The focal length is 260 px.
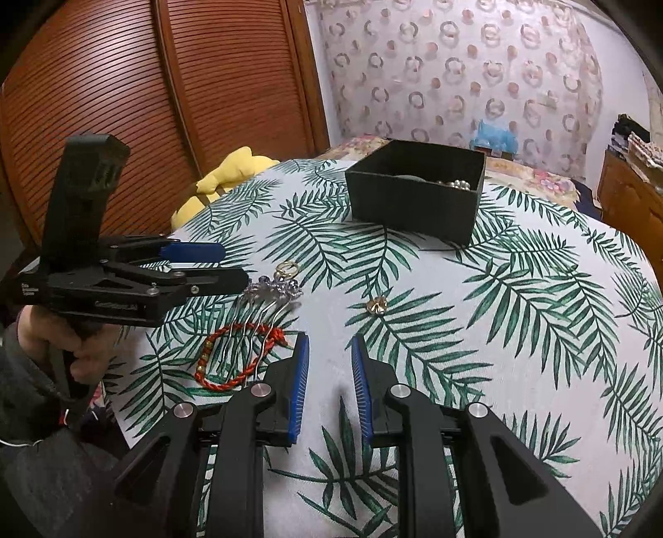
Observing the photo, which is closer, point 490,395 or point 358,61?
point 490,395

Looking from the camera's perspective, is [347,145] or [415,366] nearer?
[415,366]

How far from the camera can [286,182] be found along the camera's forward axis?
0.391 metres

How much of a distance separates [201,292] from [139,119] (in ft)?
3.048

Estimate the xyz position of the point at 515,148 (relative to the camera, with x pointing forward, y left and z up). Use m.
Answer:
(1.321, -1.358, 0.959)

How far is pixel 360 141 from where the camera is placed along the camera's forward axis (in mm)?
1340

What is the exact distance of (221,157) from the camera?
0.903 m

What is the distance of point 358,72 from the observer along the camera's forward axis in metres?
1.637

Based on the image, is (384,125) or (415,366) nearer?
(415,366)

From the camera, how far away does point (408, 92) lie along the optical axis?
1.571 metres

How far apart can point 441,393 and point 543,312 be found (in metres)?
0.109

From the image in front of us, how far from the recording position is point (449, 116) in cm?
154.5

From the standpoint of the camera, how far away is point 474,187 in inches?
10.40

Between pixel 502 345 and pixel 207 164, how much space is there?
3.512 feet

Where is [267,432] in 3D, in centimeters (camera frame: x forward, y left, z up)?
(6.2, 1.8, -4.4)

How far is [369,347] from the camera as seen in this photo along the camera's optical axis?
16.2cm

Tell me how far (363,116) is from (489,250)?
2245 mm

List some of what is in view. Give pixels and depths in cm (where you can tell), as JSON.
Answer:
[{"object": "earring", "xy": [376, 306], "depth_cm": 18.3}, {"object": "bracelet", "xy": [240, 356]}]
